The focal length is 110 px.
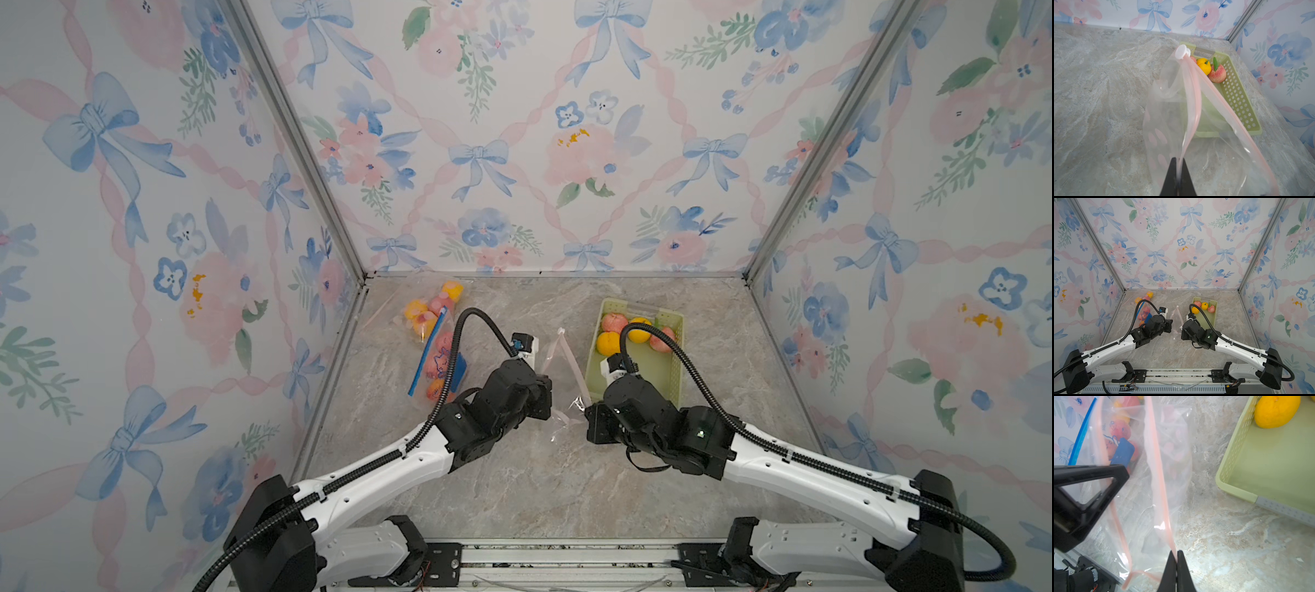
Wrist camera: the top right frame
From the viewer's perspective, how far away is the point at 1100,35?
36.1 cm

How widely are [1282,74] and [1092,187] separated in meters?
0.775

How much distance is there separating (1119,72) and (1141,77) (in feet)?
0.211

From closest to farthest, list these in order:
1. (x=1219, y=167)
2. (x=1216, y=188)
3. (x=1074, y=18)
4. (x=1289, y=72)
(x=1216, y=188) < (x=1219, y=167) < (x=1074, y=18) < (x=1289, y=72)

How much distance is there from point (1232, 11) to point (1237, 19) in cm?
7.8

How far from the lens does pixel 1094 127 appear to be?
234mm

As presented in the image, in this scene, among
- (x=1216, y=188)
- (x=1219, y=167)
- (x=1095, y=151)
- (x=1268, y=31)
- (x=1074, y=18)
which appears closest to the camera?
(x=1095, y=151)

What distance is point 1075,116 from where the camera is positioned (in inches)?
9.03

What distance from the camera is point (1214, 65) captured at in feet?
1.380

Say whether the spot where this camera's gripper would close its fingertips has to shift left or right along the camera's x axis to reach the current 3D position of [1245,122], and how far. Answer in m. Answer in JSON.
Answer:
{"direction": "right", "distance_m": 0.194}

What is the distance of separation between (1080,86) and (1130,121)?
5.97 inches

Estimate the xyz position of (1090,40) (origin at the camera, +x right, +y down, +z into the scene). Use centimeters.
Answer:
(-30.2, -17.2, 33.7)

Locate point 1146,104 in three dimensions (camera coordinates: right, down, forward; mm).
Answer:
(-109, 18, 306)

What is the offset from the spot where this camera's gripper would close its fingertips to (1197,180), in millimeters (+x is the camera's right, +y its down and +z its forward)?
(35, 133, 169)

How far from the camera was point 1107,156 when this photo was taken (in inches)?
8.67

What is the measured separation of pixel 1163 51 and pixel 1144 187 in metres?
0.412

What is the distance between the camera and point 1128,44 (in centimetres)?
38.7

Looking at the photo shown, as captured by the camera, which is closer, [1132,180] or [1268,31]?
[1132,180]

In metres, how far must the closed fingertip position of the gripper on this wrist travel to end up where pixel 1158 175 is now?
0.187

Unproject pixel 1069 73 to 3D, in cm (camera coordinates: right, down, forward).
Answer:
(-29.7, -6.0, 26.7)

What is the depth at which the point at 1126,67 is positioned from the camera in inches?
13.33

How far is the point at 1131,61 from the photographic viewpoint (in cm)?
35.8

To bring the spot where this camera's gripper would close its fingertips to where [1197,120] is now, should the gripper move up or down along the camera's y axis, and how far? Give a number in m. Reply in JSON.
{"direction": "up", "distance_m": 0.031}

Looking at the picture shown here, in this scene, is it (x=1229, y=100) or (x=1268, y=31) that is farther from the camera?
(x=1268, y=31)

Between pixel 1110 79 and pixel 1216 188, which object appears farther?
pixel 1110 79

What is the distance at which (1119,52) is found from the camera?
1.173 feet

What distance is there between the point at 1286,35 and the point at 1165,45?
0.548m
